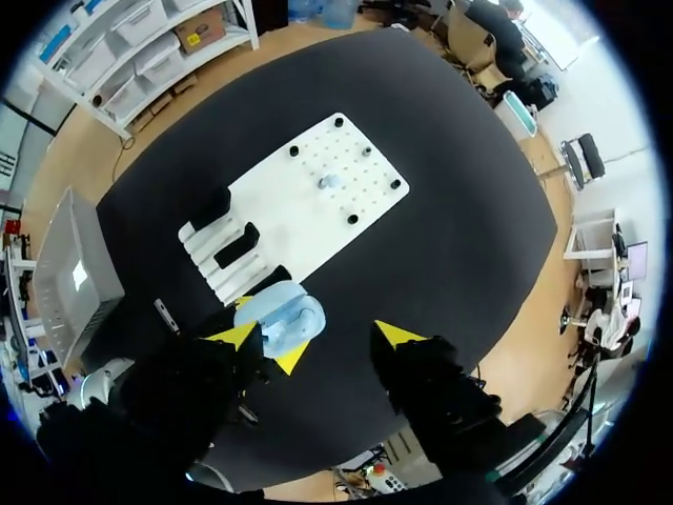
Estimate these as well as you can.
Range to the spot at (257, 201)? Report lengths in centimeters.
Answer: Roughly 27.4 cm.
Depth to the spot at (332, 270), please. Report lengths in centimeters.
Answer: Depth: 28.1 cm.
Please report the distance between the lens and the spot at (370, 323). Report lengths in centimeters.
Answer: The camera is 28.0 cm from the spot at (370, 323).
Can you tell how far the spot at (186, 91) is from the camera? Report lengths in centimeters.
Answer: About 104.9 cm from the camera.
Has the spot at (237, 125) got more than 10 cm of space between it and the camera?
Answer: yes
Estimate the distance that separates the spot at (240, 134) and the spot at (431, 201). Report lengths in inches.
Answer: Best guess: 11.9 in.
